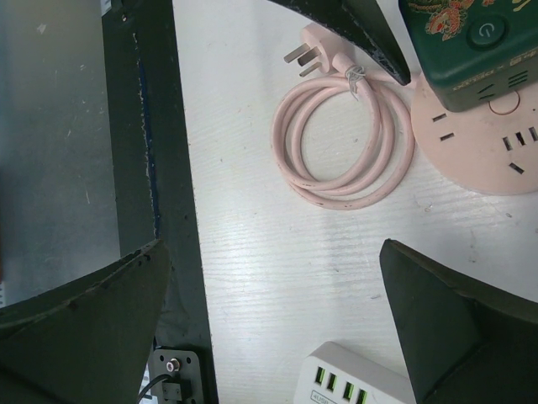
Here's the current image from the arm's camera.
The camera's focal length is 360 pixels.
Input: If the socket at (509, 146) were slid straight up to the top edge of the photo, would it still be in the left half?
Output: no
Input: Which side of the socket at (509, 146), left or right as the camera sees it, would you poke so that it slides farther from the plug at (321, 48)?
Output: left
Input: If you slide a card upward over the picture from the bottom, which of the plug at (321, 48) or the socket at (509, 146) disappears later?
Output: the plug
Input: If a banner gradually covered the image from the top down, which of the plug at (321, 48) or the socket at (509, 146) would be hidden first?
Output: the plug
